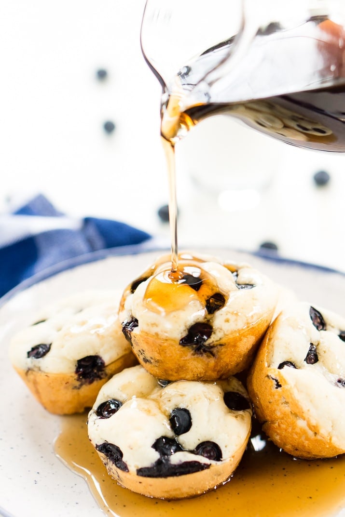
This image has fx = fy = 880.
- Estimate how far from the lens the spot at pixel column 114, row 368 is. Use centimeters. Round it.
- By my estimate, the spot at pixel column 114, row 368 is 40 centimeters from the camera.
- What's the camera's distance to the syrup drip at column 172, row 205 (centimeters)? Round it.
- In camera coordinates, the syrup drip at column 172, row 205 has a depth of 38 centimeters.
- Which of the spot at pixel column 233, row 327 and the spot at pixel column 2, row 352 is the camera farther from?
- Comparing the spot at pixel column 233, row 327 with the spot at pixel column 2, row 352, the object at greater depth is the spot at pixel column 2, row 352.
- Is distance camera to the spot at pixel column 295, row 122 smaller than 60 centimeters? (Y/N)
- Y.
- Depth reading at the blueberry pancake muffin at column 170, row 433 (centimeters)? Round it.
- The blueberry pancake muffin at column 170, row 433 sits 36 centimeters from the camera.
